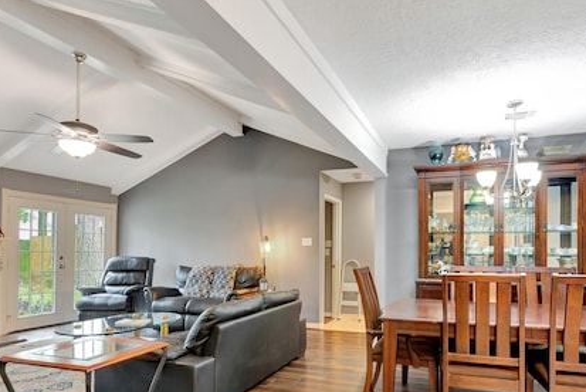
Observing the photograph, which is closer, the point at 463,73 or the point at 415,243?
the point at 463,73

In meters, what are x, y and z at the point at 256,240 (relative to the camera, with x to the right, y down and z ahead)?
(-0.61, 0.79, 6.55)

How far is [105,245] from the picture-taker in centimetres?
738

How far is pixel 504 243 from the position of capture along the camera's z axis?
13.8 ft

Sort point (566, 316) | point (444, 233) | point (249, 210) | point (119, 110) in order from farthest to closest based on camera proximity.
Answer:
point (249, 210) → point (119, 110) → point (444, 233) → point (566, 316)

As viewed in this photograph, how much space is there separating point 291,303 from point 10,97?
4028mm

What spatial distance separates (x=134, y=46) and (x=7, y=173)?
10.5 feet

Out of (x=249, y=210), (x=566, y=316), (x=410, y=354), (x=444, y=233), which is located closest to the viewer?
(x=566, y=316)

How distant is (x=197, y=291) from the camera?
19.3ft

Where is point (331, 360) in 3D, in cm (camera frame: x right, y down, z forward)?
(43, 183, 412)

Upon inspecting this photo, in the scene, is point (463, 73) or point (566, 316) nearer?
point (566, 316)

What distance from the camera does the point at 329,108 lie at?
9.83ft

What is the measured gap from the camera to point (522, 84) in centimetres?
305

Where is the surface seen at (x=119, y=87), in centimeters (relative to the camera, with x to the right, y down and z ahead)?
(-217, -133, 517)

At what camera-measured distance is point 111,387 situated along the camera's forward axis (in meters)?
2.70

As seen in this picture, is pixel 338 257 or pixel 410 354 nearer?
pixel 410 354

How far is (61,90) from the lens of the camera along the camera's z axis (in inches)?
194

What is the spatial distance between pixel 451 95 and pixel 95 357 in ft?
10.7

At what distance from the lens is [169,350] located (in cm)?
276

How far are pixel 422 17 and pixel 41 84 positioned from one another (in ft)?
14.3

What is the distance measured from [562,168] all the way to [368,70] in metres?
2.65

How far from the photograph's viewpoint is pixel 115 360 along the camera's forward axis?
219 centimetres

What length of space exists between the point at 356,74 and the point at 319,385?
2.64 meters
